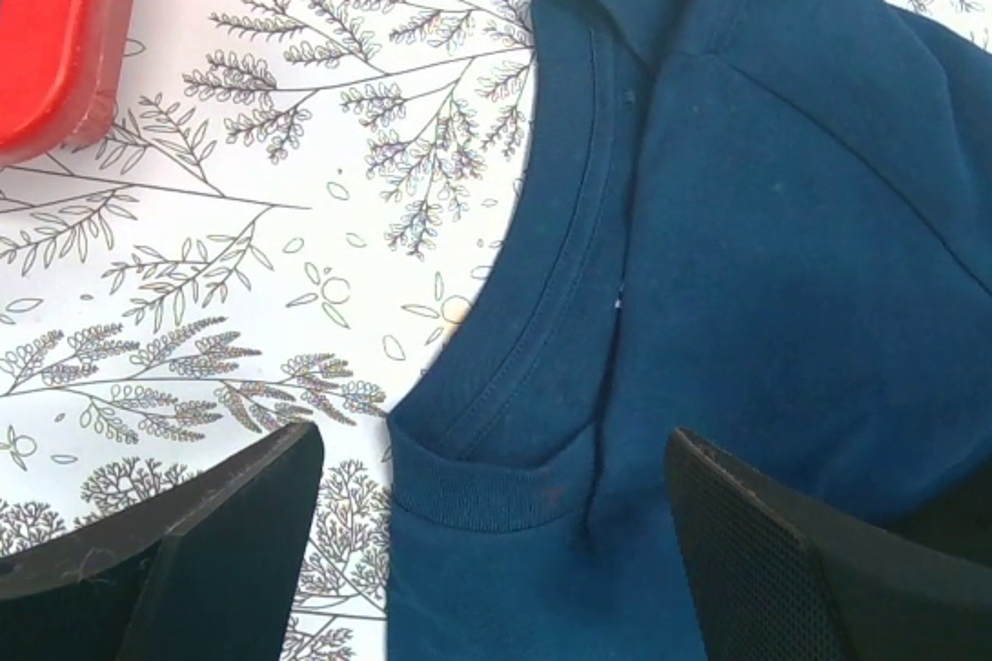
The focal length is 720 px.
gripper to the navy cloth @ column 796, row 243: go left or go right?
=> Right
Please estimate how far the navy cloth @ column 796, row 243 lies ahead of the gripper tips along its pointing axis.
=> 9.7 cm
